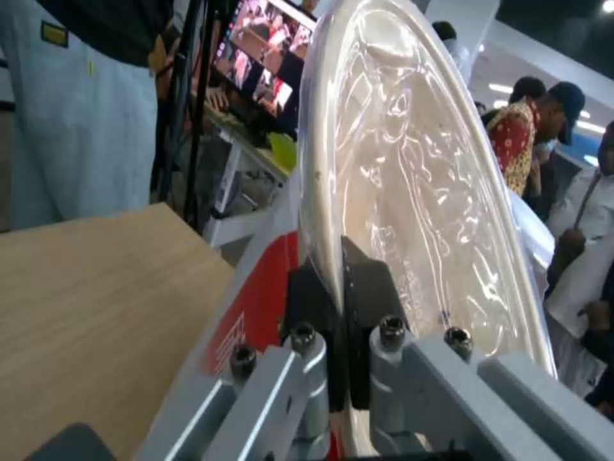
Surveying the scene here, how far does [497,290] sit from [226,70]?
1.396m

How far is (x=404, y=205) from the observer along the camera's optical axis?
0.666ft

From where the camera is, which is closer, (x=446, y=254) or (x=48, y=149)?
(x=446, y=254)

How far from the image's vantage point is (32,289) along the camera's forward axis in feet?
1.151

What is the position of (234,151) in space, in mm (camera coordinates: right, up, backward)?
(-328, 282, -1377)

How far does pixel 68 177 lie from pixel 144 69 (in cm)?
27.2

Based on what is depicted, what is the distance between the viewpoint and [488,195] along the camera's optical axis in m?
0.216

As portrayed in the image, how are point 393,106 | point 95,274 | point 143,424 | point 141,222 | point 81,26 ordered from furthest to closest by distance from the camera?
point 81,26
point 141,222
point 95,274
point 143,424
point 393,106

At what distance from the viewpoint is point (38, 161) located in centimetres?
76.1

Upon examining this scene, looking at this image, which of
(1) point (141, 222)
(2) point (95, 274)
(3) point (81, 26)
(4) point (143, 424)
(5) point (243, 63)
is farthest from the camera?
(5) point (243, 63)

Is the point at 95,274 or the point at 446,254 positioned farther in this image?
the point at 95,274

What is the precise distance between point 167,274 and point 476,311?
0.420 m

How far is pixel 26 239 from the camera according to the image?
0.396 meters

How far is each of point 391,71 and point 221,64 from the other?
1.376 m

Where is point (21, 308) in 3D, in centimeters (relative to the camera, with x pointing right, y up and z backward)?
(-30.4, -5.6, -33.0)

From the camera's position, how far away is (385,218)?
0.199 metres

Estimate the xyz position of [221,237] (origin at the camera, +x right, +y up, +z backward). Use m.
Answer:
(-0.431, 0.000, -1.547)

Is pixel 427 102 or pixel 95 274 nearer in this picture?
pixel 427 102

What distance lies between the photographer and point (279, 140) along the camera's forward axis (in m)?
1.334

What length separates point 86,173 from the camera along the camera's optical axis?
2.495 ft

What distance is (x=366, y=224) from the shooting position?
0.633ft

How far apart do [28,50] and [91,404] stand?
65.6 cm

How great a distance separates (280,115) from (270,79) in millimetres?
126
